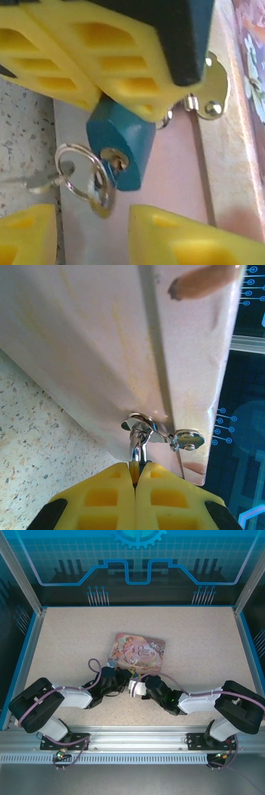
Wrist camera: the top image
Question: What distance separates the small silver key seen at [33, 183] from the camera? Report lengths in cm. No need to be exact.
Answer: 16 centimeters

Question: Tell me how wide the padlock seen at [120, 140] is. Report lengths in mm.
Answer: 19 millimeters

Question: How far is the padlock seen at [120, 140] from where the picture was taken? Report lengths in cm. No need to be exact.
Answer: 9 centimeters

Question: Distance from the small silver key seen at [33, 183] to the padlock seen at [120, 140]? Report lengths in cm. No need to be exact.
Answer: 8 centimeters

